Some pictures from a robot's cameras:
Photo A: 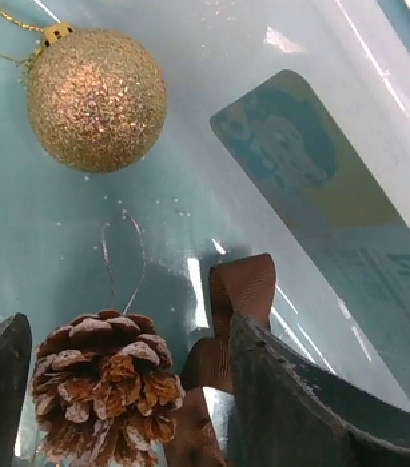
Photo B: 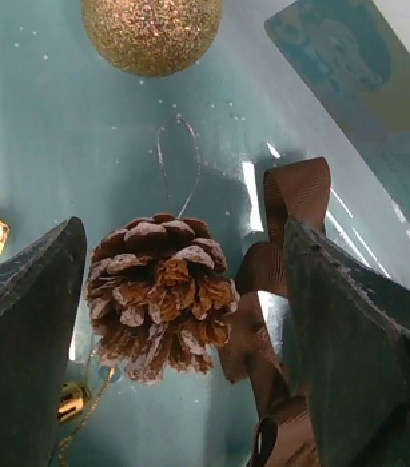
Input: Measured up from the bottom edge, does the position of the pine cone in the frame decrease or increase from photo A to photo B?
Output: increase
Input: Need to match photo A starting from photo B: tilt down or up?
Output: up
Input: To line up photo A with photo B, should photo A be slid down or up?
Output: up
